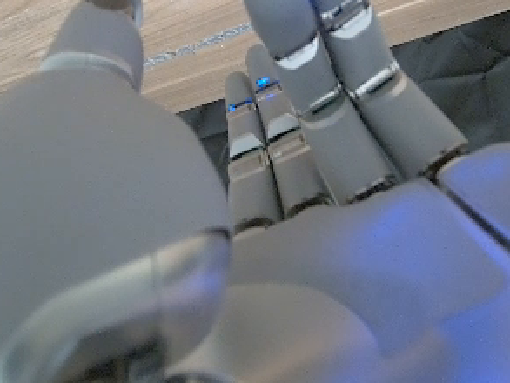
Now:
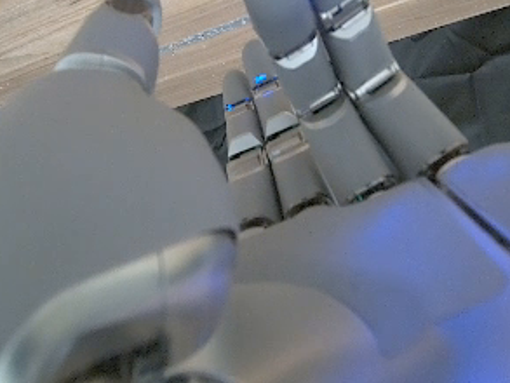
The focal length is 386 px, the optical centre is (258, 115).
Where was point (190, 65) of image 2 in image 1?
[205, 66]
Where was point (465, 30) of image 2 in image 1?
[478, 31]
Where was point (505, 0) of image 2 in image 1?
out of view
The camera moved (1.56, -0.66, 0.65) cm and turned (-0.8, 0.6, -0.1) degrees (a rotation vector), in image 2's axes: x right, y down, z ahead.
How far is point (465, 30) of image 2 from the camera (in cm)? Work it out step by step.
In image 1: (478, 31)
Lens distortion: small, but non-square pixels can throw off triangulation
Estimated depth ≈ 59.7 cm
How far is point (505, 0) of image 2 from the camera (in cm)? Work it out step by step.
In image 1: out of view, so can't triangulate
Estimated depth ≈ 52.4 cm
